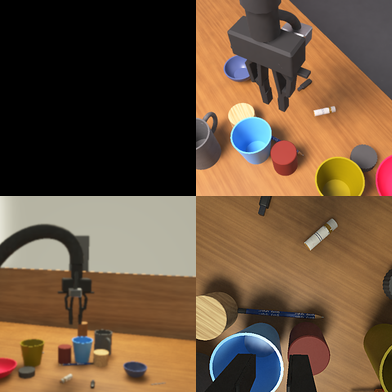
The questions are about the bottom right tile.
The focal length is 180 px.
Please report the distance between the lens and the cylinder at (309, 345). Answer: 8.4 inches
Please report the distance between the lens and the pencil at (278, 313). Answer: 10.4 inches
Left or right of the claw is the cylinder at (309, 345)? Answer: Right
